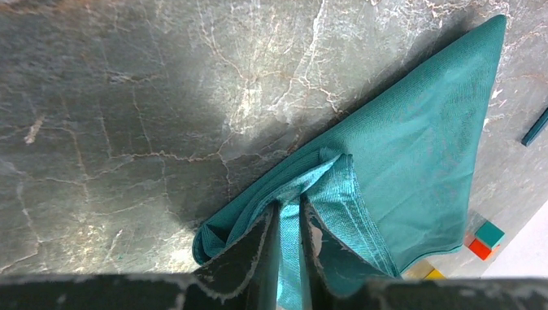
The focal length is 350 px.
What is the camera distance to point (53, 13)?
0.07 m

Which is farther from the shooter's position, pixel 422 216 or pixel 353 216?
pixel 422 216

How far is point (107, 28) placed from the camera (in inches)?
3.18

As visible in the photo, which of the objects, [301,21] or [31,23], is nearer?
[31,23]

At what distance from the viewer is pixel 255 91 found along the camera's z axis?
0.11m

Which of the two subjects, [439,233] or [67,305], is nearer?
[67,305]

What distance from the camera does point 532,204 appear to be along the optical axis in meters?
0.59

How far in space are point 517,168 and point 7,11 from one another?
1.449 feet

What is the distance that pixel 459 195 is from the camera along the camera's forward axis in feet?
0.84

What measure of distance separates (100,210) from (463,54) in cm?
15.8

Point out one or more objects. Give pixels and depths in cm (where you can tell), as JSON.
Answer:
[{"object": "teal cube", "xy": [491, 232], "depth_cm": 43.1}, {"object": "yellow cube", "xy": [431, 276]}, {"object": "red cube", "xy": [478, 249], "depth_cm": 45.8}]

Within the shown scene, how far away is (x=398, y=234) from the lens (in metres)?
0.26

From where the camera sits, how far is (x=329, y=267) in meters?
0.08

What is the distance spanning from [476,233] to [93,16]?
1.611 ft

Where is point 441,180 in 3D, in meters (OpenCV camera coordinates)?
(0.116, 0.017, 0.237)

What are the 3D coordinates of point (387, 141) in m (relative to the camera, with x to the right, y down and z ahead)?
(0.055, -0.006, 0.167)

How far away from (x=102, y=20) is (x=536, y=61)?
0.26 metres

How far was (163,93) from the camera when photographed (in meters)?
0.10
